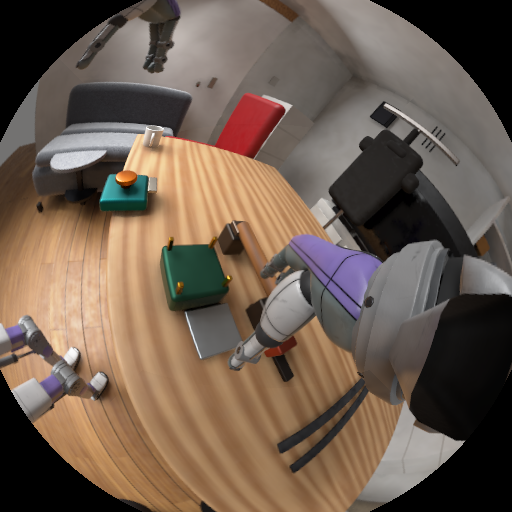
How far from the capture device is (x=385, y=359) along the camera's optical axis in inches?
1.17

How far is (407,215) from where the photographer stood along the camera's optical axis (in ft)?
2.766

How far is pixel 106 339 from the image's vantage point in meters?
0.569

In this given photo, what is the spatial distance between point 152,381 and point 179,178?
0.532 metres

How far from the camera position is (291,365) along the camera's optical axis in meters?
0.301

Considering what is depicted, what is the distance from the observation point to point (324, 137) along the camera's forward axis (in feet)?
6.361

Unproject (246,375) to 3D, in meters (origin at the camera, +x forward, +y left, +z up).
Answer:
(0.247, 0.017, -0.212)

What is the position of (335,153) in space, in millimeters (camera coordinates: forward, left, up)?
(1868, -1108, 1429)

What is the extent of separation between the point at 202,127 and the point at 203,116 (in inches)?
5.80

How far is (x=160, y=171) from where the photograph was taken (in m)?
0.434

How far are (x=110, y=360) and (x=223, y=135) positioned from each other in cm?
172.2

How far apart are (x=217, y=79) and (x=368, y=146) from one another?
1.604 m

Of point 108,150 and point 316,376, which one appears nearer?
point 316,376

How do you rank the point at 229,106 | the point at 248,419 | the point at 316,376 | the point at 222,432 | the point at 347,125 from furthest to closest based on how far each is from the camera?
the point at 347,125 > the point at 229,106 > the point at 316,376 > the point at 248,419 > the point at 222,432

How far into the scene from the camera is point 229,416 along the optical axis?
0.604ft

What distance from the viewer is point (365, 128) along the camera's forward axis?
143.8cm

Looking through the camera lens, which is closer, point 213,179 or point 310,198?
point 213,179

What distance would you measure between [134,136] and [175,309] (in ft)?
4.714

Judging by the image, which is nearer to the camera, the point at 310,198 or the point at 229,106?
the point at 229,106

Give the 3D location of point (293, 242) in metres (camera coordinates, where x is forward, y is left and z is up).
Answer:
(0.127, -0.029, 0.010)

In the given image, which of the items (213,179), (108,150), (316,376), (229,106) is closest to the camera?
(316,376)

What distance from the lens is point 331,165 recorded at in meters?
1.952

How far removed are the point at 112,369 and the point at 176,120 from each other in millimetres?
2050
